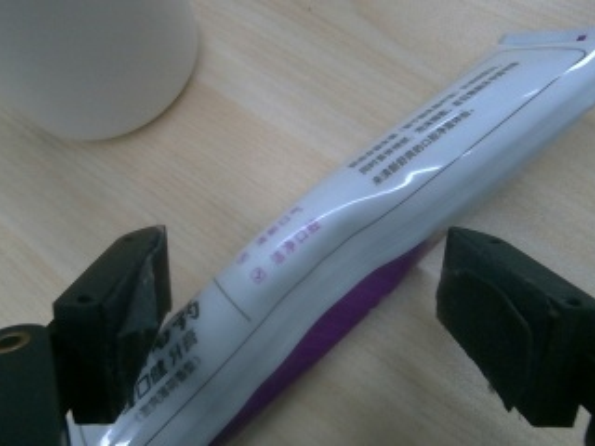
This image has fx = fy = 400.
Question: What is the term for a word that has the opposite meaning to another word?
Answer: A word with the opposite meaning to another is called an antonym.

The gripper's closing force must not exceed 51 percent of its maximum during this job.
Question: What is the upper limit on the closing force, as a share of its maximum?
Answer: 51 percent

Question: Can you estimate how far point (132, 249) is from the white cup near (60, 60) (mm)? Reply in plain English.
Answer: From the white cup near (60, 60) to point (132, 249) it is 55 mm.

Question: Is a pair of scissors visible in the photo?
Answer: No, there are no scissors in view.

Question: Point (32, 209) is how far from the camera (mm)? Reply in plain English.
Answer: From the lens, point (32, 209) is about 130 mm away.

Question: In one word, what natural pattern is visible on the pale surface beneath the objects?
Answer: Woodgrain

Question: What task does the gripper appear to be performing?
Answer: Grasping a toothpaste tube

